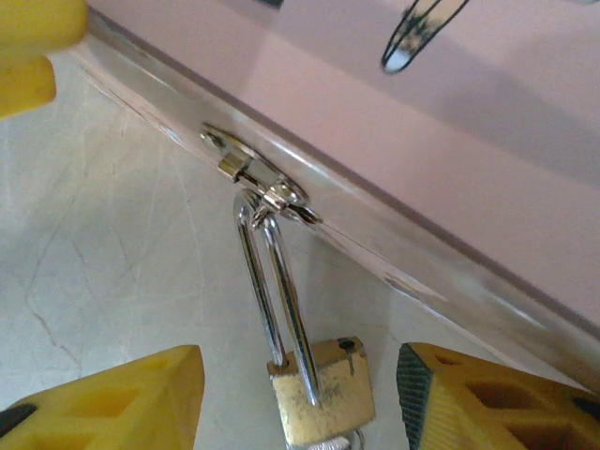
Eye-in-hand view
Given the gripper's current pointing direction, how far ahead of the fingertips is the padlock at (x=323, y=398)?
about 0.009 m
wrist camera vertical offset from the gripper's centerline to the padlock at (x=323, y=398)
0.024 m down
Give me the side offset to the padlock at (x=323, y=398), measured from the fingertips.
0.007 m to the right
